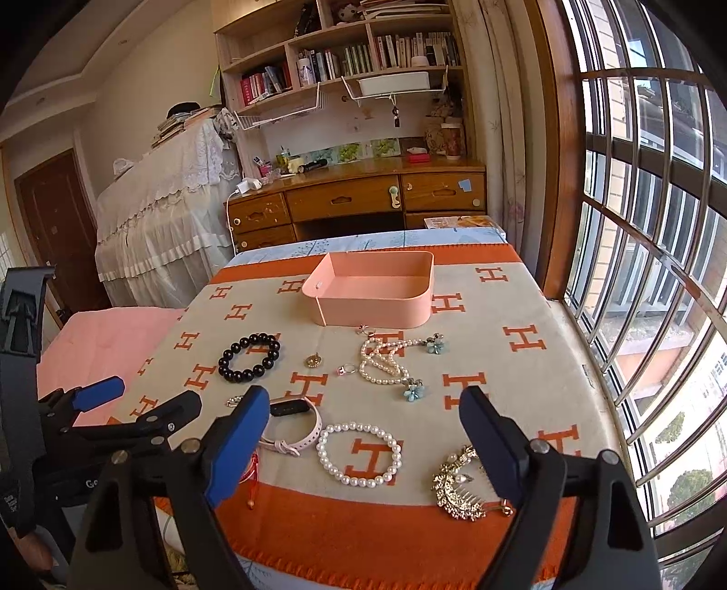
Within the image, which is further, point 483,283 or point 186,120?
point 186,120

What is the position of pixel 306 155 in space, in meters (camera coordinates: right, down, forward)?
(-0.342, -0.927, 1.430)

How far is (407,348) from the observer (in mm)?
324

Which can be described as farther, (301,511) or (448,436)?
(448,436)

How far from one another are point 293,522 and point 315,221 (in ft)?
4.148

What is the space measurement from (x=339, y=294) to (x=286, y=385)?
0.179 meters

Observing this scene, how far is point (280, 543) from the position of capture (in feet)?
0.535

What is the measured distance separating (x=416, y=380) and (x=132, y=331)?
3.290 ft

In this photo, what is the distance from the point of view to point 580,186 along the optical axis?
587 mm

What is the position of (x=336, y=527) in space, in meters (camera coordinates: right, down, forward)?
(-0.023, 0.173, 0.175)

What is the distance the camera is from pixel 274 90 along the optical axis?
1068 millimetres

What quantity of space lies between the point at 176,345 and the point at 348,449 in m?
0.371

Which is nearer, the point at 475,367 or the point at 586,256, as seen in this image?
the point at 475,367

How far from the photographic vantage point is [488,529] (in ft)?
0.490

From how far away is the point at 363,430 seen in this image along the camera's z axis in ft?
0.814

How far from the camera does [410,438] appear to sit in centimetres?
23.3

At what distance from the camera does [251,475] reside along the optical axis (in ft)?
0.718

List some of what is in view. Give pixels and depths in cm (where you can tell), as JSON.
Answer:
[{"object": "barred window", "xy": [645, 272]}, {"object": "white pearl bracelet", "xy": [360, 454]}, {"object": "rhinestone comb", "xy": [459, 486], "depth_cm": 18.5}, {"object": "black bead bracelet", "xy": [249, 359]}, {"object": "pink tray", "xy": [373, 295]}, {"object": "pink watch", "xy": [296, 425], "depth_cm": 26.3}]
